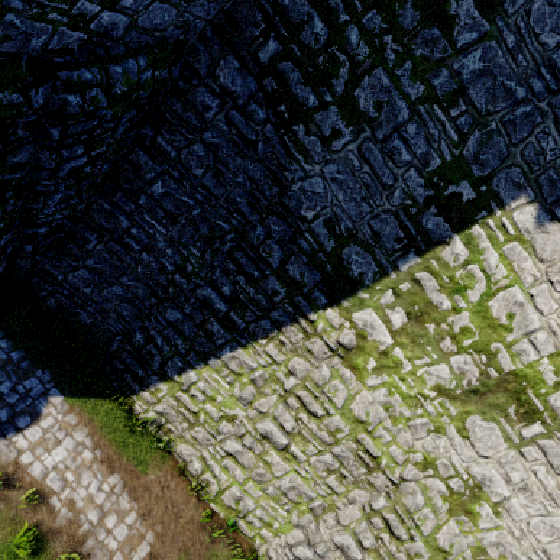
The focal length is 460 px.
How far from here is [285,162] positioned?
989 centimetres

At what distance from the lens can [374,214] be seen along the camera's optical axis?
9.83 metres

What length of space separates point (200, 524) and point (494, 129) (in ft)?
35.5

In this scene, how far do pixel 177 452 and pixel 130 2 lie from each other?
972cm

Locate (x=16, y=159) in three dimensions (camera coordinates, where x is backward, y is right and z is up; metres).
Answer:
(-7.03, -4.00, 1.79)

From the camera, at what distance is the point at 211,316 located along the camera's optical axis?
425 inches

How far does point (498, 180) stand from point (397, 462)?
22.4ft

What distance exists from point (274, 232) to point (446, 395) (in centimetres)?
544

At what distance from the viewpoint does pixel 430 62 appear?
8.82m

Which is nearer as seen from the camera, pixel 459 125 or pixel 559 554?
pixel 459 125

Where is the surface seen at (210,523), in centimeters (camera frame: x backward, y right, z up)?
(-1128, -180, -626)

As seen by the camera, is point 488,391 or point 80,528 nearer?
point 80,528

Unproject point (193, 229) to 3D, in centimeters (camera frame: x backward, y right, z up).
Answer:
(-1038, -196, 108)

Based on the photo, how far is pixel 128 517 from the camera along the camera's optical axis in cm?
953

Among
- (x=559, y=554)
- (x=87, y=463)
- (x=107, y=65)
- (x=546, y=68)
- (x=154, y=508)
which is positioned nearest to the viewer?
(x=107, y=65)

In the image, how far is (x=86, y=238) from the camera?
10.1m

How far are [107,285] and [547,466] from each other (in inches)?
433

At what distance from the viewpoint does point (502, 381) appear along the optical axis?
1024 centimetres

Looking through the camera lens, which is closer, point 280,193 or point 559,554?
point 280,193

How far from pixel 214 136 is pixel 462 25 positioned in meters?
4.81

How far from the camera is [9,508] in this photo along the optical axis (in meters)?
7.76

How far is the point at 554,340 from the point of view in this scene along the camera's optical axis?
9.73 meters

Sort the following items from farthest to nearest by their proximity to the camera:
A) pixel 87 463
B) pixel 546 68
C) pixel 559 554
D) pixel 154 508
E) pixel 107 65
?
1. pixel 559 554
2. pixel 154 508
3. pixel 87 463
4. pixel 546 68
5. pixel 107 65
